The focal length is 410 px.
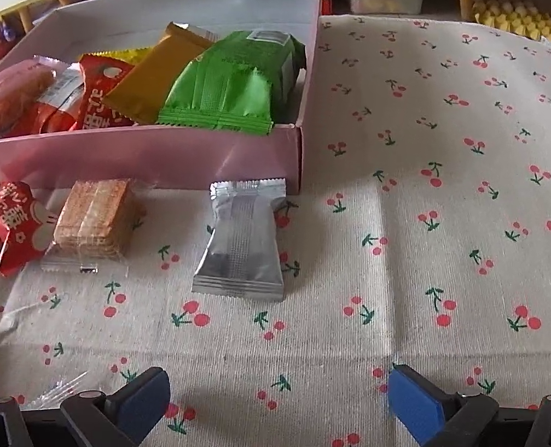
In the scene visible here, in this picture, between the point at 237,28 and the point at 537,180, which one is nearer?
the point at 537,180

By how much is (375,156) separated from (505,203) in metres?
0.072

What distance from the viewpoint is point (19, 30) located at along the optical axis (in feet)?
3.393

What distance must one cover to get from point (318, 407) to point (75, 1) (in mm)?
1242

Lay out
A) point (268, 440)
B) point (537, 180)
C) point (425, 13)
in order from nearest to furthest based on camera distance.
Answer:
point (268, 440) < point (537, 180) < point (425, 13)

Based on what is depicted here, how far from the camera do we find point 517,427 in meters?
0.070

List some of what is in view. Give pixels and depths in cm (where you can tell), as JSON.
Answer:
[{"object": "pink box", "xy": [126, 154], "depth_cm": 18.9}, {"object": "silver pack", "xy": [243, 242], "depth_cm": 16.7}, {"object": "clear-wrapped wafer block", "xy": [96, 217]}]

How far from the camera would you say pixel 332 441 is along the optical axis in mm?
130

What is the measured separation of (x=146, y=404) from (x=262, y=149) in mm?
116

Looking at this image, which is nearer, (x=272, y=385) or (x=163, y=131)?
(x=272, y=385)

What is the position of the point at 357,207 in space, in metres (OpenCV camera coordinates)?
(0.039, -0.008, 0.191)

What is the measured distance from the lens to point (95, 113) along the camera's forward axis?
0.629ft

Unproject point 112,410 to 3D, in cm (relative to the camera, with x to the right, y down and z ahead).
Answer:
(-3.9, 4.3, 8.4)

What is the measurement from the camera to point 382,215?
0.185m

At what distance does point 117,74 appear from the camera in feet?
0.666

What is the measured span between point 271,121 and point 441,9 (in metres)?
1.037

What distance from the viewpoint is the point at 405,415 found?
0.342 feet

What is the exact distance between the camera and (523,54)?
26.2cm
